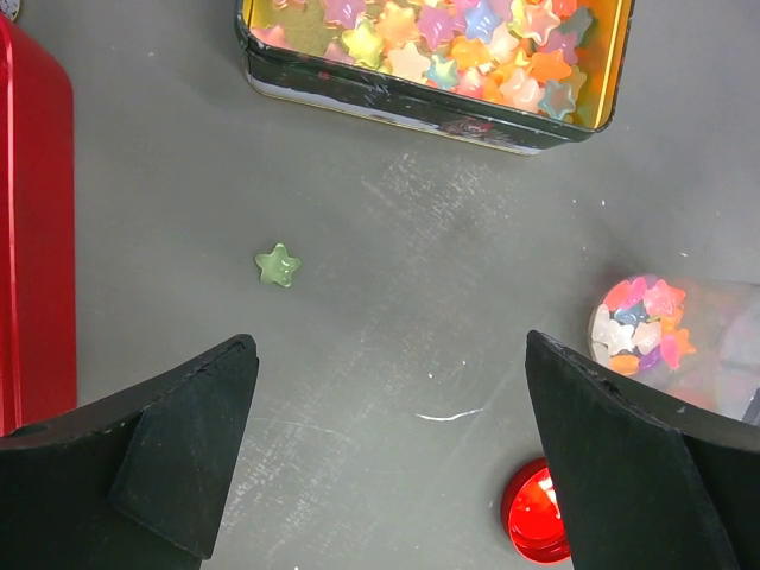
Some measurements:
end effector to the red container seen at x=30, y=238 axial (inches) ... 1.7
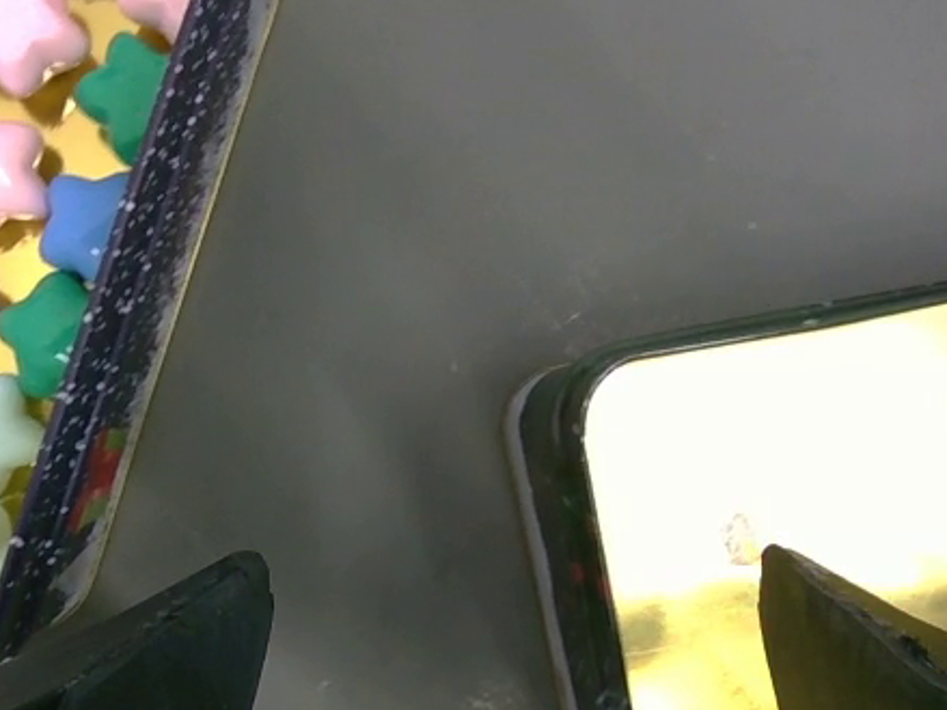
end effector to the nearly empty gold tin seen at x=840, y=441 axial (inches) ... 2.3
